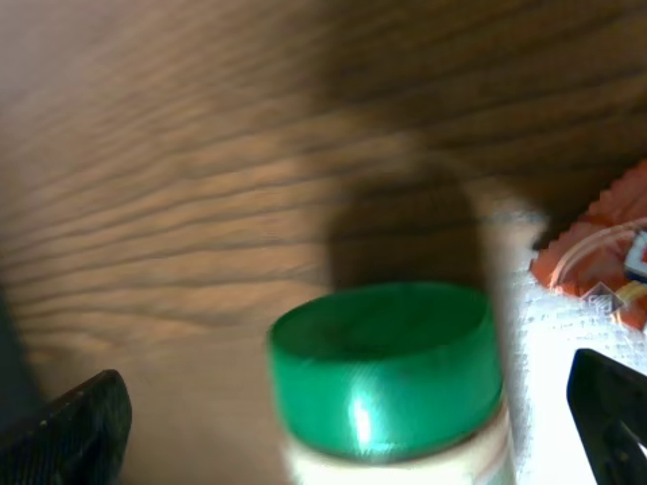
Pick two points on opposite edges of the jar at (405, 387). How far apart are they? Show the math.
Real size ≈ 5.9 cm
Endpoints: (277, 400), (502, 378)
Size in the image = √((502 − 277)² + (400 − 378)²) = 226 px
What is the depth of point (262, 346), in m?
0.19
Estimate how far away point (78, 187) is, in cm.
22.4
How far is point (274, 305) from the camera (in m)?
0.19
